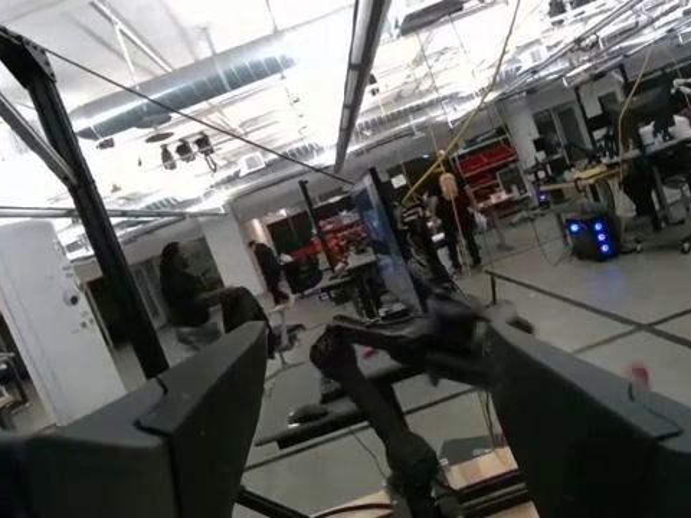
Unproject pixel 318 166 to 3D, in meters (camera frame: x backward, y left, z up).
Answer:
(-5.479, 0.315, 1.082)

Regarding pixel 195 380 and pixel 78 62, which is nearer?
pixel 195 380

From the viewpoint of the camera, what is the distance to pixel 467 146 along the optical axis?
581.9 centimetres

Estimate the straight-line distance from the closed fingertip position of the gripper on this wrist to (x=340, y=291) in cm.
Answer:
422.0

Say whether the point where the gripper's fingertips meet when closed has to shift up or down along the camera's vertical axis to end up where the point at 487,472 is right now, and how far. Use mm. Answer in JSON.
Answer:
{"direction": "down", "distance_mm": 423}

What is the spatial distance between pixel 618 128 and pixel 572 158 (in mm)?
904

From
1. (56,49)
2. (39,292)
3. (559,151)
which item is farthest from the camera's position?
(559,151)

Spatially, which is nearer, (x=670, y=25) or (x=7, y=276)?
(x=7, y=276)

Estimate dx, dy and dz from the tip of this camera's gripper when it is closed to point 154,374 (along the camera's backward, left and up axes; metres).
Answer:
(-0.691, 0.338, -0.181)

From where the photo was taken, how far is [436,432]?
2789 millimetres

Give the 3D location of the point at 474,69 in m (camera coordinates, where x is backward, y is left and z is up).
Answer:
(-5.363, -1.459, 2.151)

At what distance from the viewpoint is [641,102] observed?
461.2 cm

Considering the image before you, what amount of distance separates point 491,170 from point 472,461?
5.275 m

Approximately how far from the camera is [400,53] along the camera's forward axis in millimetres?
5251

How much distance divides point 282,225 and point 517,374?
5.556m

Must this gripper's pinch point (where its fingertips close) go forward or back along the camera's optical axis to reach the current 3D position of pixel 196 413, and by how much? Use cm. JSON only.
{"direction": "back", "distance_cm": 4.3}

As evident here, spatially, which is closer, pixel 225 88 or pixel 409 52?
pixel 225 88

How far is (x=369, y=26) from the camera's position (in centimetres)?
298.7

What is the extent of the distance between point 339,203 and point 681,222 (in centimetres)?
375.1

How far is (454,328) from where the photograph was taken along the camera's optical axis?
0.659m

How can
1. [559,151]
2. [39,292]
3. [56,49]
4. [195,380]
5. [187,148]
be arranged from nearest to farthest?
[195,380]
[56,49]
[39,292]
[187,148]
[559,151]

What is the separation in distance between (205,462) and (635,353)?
3.635 metres

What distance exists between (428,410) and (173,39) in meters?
3.343

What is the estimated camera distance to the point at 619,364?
303.2cm

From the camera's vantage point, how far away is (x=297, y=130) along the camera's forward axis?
5.223 metres

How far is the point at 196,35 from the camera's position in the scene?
3685mm

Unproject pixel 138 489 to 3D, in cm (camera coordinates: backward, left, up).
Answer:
(-5.1, 2.3, -2.6)
